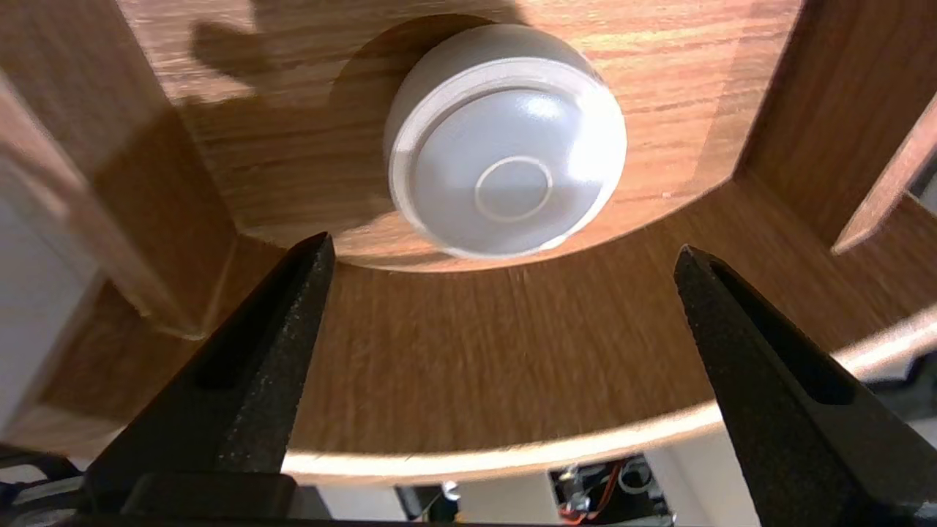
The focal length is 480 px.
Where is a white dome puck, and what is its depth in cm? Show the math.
Position in the image: (506, 146)
Opposite edges: (407, 221), (592, 67)
Apparent size = √((592 - 407)² + (221 - 67)²) = 241 px
True size ≈ 7.6 cm
Depth = focal length · true size / apparent size = 480 · 7.6 / 241 = 15.1 cm
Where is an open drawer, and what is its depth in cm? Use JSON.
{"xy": [454, 352], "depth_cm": 22.7}
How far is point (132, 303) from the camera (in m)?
0.164
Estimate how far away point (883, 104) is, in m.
0.164
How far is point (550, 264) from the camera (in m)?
0.264
